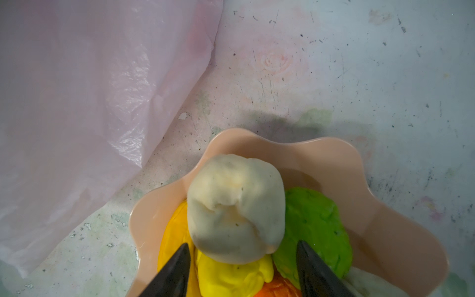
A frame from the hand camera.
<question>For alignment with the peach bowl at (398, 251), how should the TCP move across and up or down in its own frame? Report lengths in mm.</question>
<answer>Right: 130 mm; down: 39 mm</answer>
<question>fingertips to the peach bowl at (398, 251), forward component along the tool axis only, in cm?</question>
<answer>2.6 cm</answer>
